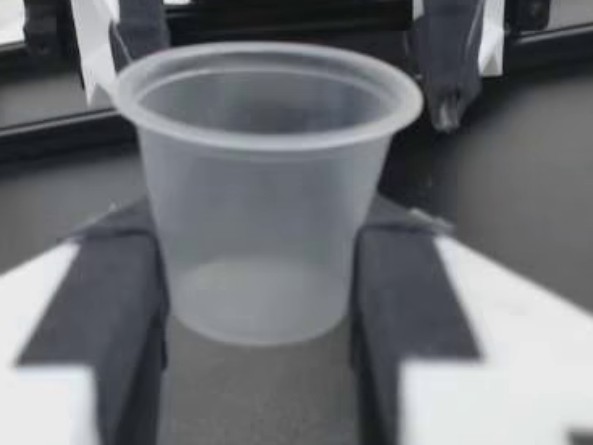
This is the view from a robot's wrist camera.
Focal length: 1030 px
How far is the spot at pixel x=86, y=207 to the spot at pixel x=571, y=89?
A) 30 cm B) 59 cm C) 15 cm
A
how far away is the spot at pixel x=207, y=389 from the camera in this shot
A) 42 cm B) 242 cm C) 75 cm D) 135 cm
A
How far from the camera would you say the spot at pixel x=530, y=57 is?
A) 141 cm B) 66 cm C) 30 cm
B
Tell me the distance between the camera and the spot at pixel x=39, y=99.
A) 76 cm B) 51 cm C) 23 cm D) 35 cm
A
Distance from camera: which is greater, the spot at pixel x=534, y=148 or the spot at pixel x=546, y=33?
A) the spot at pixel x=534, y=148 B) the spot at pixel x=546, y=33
B
